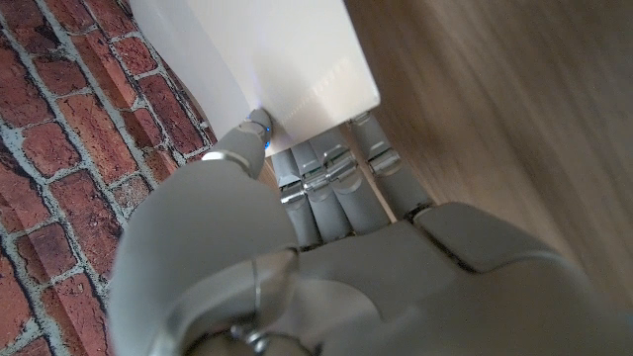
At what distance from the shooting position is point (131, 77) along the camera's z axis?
478 mm

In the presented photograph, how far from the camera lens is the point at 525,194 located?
12.6cm

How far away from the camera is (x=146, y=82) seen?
1.602 ft

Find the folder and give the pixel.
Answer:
[267,59]

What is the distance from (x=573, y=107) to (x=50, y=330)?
60.8 cm

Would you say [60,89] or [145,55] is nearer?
[60,89]

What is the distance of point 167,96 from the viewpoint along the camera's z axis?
49.9 cm

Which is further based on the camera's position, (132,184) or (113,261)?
(132,184)

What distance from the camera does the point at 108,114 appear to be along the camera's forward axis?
440 mm

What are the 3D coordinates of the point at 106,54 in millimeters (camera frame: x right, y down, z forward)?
(-440, -253, 471)

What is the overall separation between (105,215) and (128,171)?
8.1 centimetres

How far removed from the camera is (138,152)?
446 millimetres

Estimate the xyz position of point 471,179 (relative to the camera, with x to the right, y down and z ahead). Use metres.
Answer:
(0.104, -0.002, 0.144)

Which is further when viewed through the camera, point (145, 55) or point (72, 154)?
point (145, 55)

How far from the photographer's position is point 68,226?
373mm

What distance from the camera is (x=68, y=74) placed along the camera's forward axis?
1.407 ft

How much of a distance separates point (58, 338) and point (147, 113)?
0.383 metres

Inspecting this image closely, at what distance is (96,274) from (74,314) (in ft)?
0.183
